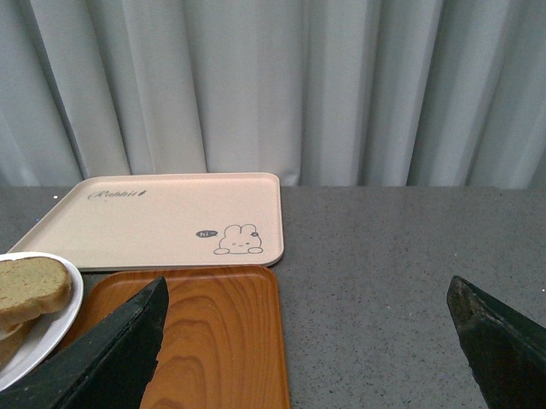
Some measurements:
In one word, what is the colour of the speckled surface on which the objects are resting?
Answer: Grey
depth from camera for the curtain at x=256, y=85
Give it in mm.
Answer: about 559 mm
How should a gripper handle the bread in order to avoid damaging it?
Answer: Gently, with a light grip.
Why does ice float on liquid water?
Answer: Ice floats because it is less dense than liquid water.
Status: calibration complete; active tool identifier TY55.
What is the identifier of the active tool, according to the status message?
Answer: The active tool identifier is TY55.
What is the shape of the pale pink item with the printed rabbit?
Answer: It is rectangular with rounded corners.
